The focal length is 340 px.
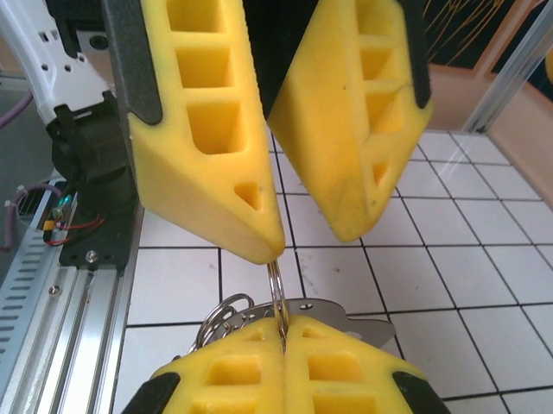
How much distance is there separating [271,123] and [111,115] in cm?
29.2

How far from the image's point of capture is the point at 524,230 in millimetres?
565

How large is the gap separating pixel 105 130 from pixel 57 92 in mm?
52

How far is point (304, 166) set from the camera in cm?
10.3

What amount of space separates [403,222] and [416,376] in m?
0.496

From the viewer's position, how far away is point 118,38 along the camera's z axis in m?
0.060

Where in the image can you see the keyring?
(276, 285)

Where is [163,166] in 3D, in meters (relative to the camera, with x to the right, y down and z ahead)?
(-0.021, -0.008, 0.064)

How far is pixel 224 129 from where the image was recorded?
0.239ft

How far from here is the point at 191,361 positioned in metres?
0.068

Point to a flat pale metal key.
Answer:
(363,321)

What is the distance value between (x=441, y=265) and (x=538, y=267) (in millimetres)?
167

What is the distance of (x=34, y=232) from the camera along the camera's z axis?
40.3 cm

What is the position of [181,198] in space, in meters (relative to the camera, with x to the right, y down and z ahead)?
(-0.020, -0.002, 0.071)

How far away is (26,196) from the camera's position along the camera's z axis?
0.432 m

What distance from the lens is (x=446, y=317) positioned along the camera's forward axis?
0.425 metres

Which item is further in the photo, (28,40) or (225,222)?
(28,40)

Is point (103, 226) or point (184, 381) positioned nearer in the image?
point (184, 381)
